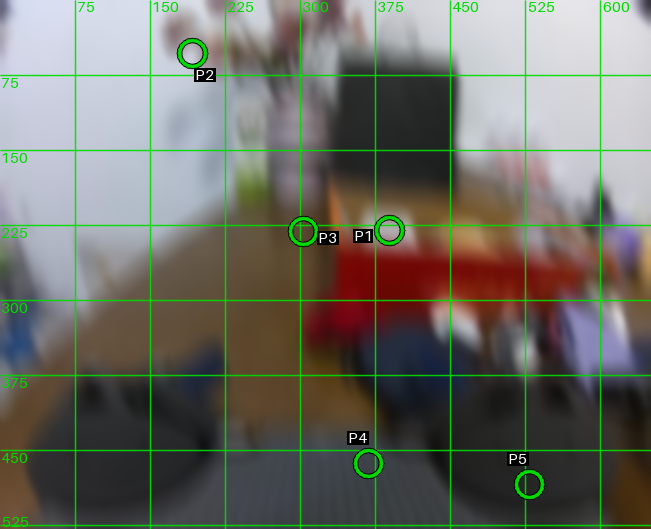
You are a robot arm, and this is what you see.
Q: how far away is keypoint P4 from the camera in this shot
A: 5.1 centimetres.
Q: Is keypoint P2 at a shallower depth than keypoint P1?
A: no
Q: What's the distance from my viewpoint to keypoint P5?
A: 3.6 centimetres, roughly.
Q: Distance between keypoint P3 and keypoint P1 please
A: 16.4 centimetres or so.
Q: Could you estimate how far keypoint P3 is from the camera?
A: Looks like 46.4 centimetres.
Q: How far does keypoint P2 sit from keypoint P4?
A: Just about 92.0 centimetres.
